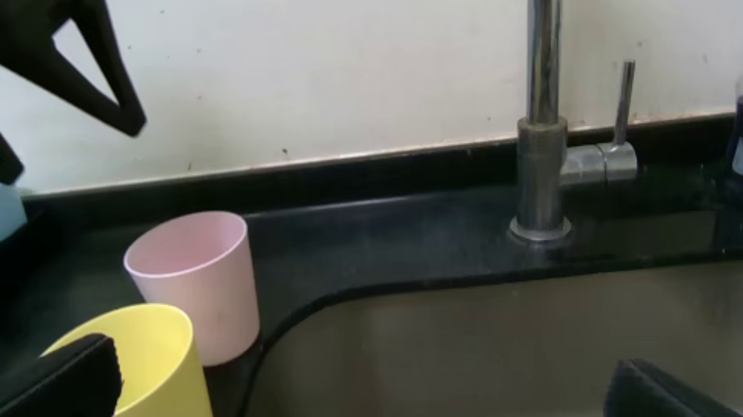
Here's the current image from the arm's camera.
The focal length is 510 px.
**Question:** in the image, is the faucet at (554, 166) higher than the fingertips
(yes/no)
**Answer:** yes

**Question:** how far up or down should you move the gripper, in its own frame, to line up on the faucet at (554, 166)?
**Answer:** 8.7 cm down

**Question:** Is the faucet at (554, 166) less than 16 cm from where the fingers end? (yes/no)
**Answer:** no

